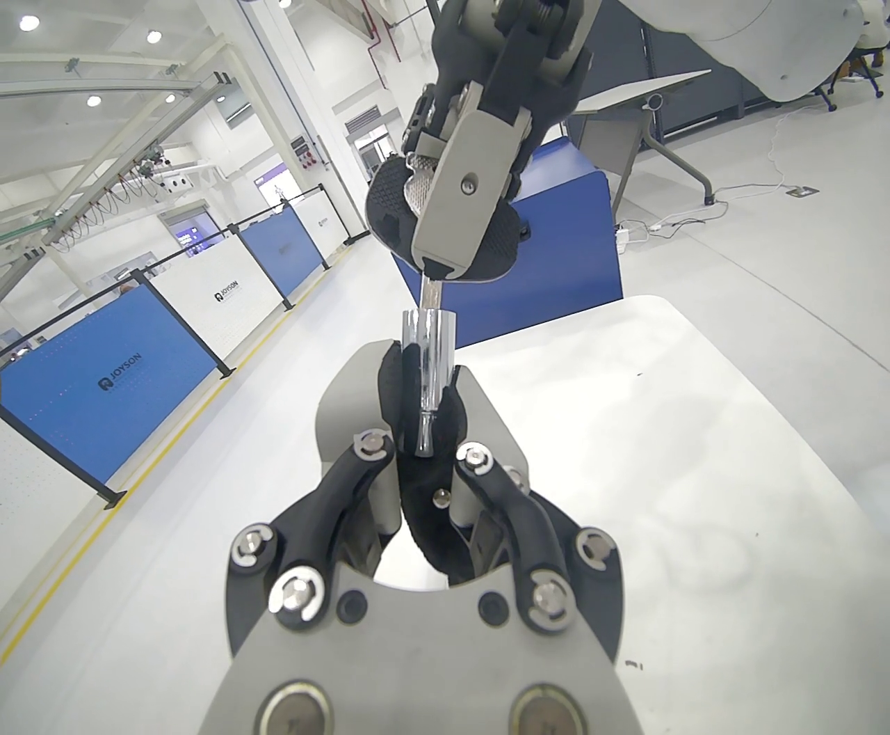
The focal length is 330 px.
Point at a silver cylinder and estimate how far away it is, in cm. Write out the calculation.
Location: (425, 328)
Edge pixels: (429, 308), (429, 456)
Size in pixels = 456 − 308 = 148 px
Physical size ≈ 5.1 cm
Distance from the camera = focal length × physical size ÷ size in pixels = 330 × 5.1 ÷ 148 = 11.4 cm
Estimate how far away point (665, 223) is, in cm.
202.1
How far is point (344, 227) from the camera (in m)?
6.217
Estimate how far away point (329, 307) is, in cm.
367.6
